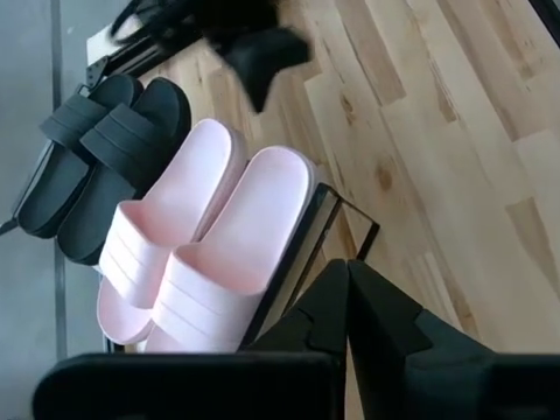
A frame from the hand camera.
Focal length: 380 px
Q1. Tell me the depth offset from point x=244, y=314 to point x=120, y=140. Tell me briefly.
A1. By about 111 mm.

Q2. Can you estimate how far point x=434, y=217 is from point x=116, y=368? Tell me briefly.
A2. Close to 455 mm.

Q3. Tell me how far into the scene point x=103, y=218 sits, measured from the camera. Tell me briefly.
A3. Roughly 457 mm from the viewpoint.

Q4. Estimate the camera's range to point x=315, y=162. Answer in a sentence.
A4. I'd estimate 542 mm.

Q5. Roughly how much farther back than point x=116, y=368 is point x=434, y=217? Tell me briefly.
A5. Around 408 mm, I think.

Q6. Estimate depth: point x=382, y=187. Answer in a sentence.
A6. Its depth is about 485 mm.

